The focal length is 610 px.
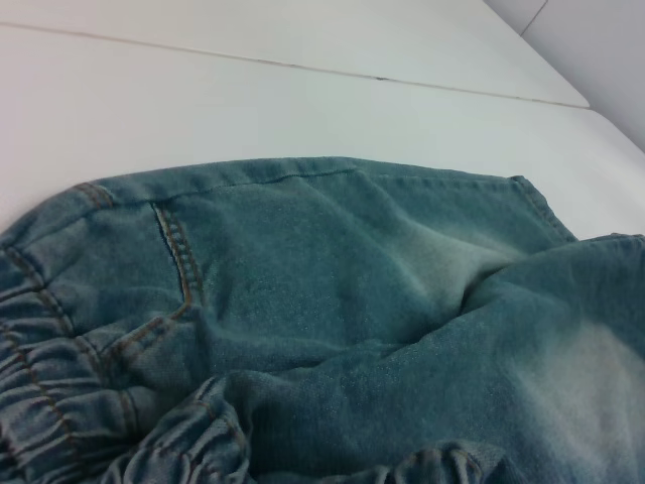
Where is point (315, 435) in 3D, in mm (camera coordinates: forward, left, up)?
(252, 0, -78)

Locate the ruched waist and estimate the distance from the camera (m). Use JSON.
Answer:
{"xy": [60, 403], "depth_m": 0.206}

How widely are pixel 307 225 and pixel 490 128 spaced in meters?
0.350

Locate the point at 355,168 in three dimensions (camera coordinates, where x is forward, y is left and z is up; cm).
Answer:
(43.7, -2.9, 5.4)

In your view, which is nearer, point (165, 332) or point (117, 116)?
point (165, 332)

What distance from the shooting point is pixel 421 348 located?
306mm

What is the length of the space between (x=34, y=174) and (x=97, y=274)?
0.238 ft

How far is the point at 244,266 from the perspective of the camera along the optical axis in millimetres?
312

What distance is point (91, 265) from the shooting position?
0.259 m

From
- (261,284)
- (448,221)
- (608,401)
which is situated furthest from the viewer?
(448,221)

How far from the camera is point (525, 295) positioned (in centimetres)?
38.0

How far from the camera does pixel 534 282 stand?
1.325 feet

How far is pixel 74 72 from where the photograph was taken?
365mm

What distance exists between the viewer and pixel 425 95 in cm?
61.7

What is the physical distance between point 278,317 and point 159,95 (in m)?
0.178

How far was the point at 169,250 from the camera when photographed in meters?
0.293

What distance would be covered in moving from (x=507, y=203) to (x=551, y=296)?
14.2 cm

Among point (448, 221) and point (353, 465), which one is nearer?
point (353, 465)
